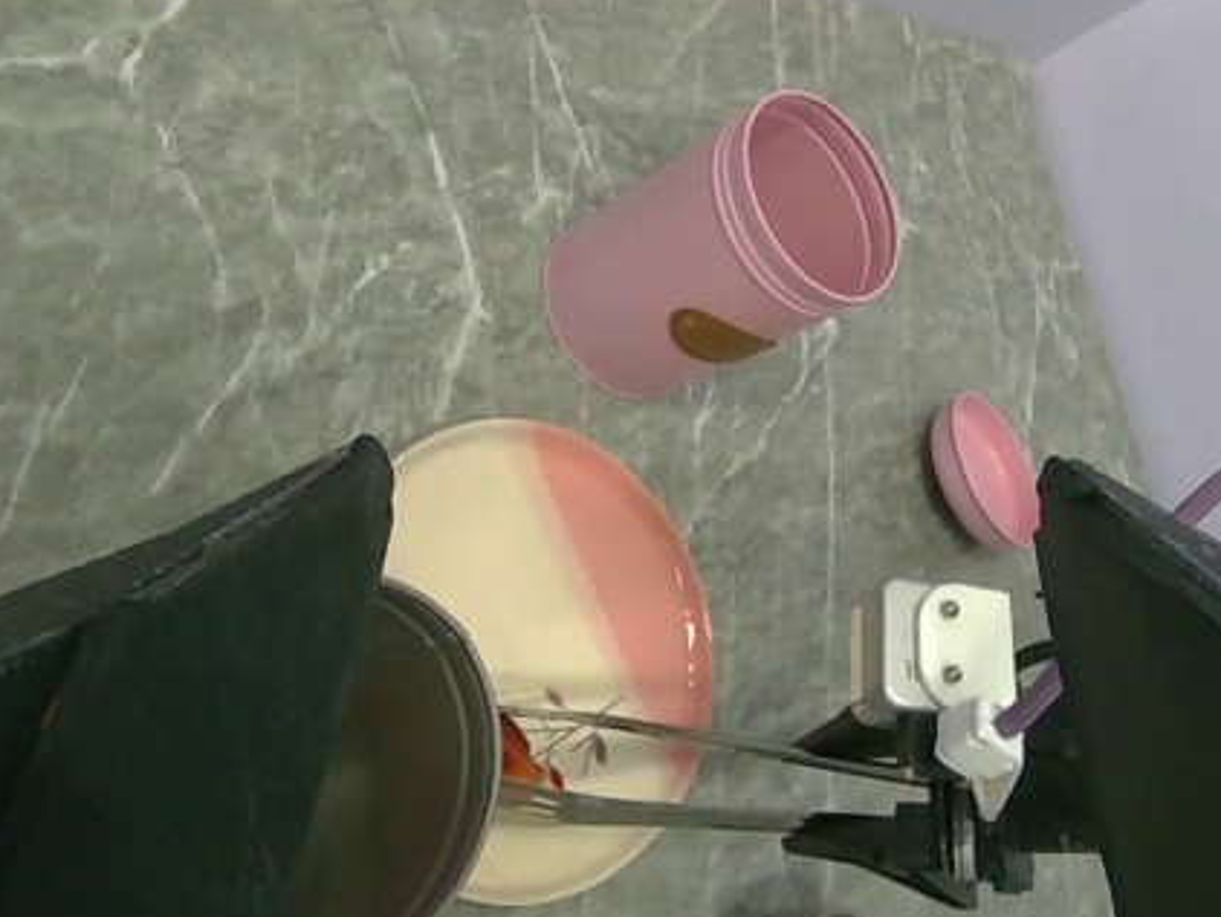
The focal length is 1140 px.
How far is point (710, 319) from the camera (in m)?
0.535
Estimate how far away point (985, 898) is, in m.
0.672
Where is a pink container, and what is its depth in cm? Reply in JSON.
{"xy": [672, 250], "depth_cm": 52.5}
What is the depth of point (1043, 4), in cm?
99.3
